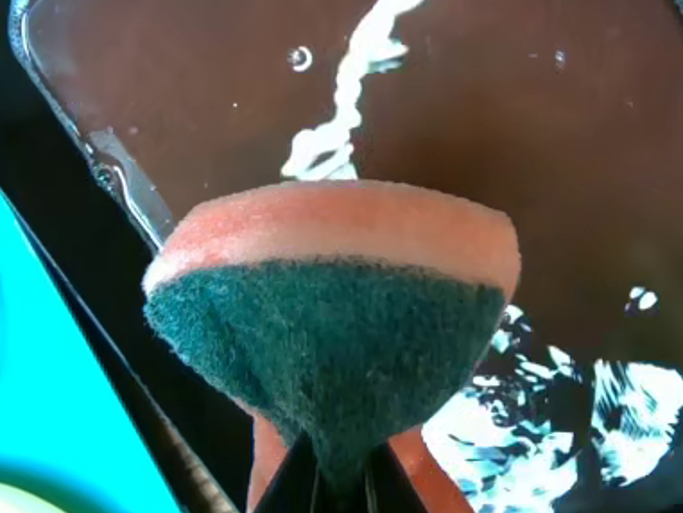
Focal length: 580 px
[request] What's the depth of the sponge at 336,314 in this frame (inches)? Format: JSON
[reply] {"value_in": 3.1}
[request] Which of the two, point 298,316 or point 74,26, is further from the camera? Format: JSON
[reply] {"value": "point 74,26"}
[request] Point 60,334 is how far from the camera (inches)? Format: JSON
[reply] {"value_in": 8.4}
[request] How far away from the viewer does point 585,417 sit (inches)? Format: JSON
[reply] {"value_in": 7.4}
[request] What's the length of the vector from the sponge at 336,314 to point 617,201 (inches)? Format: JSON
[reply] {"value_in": 4.8}
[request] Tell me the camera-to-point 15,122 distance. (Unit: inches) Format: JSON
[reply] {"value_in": 6.9}
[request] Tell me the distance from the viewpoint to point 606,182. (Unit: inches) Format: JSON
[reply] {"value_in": 6.6}
